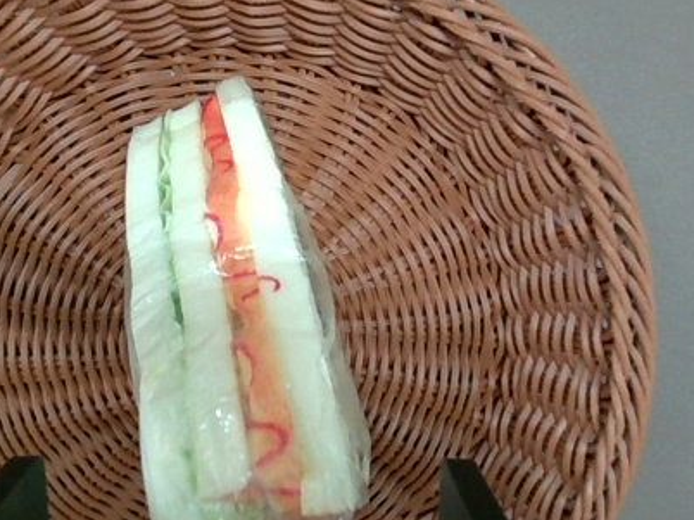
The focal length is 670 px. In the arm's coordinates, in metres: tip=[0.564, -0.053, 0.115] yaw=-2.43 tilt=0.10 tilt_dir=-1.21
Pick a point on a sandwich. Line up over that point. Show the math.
Sandwich: at (233, 353)
Spot straight below the gripper: (248, 470)
Offset right in the image: about -0.003 m
Offset up in the image: about 0.029 m
Image right, in the arm's axes = (cos(yaw), sin(yaw)) = (cos(-2.43), sin(-2.43)) = (-0.757, -0.653)
Image up, in the arm's axes = (-sin(yaw), cos(yaw)) = (0.653, -0.757)
Move = offset right * image right + offset up * image up = -0.003 * (-0.757, -0.653) + 0.029 * (0.653, -0.757) = (0.021, -0.020) m
Goal = tip + move = (0.564, -0.053) + (0.021, -0.020) = (0.585, -0.073) m
Distance to move = sqrt(0.021^2 + (-0.020)^2) = 0.029 m
Already lined up (within 0.02 m)? 0.029 >= 0.02, so no
